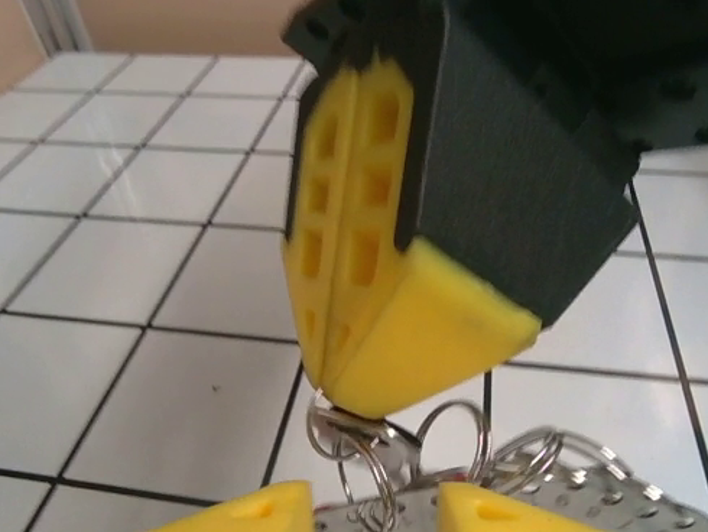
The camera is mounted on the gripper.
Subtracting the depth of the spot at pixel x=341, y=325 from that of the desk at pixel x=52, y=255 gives 295 mm.
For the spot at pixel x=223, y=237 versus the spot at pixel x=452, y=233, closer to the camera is the spot at pixel x=452, y=233.
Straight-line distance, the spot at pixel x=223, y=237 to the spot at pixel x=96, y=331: 105 mm.
